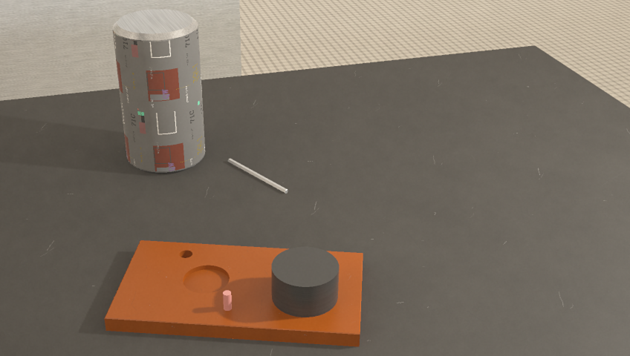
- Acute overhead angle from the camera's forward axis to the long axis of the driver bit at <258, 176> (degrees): 46
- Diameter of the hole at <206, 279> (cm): 3
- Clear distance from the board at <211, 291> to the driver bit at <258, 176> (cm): 9
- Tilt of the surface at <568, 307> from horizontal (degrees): 0
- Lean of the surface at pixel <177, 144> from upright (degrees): 0
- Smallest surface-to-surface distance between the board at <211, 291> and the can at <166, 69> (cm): 11
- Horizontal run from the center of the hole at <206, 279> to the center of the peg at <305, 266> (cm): 7
